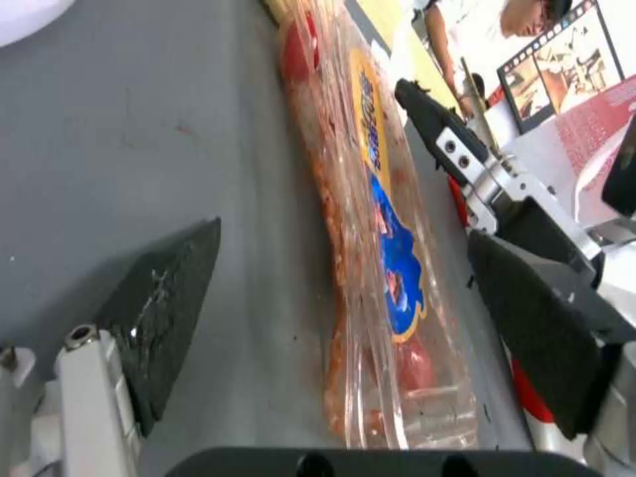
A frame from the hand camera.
farther from camera (the spot at (512, 216) vs the spot at (575, 378)): The spot at (512, 216)
range the spot at (512, 216) to the spot at (98, 222): 20.7 centimetres
camera depth of the spot at (592, 159): 33.3 centimetres
distance camera to the spot at (134, 340): 7.3 centimetres
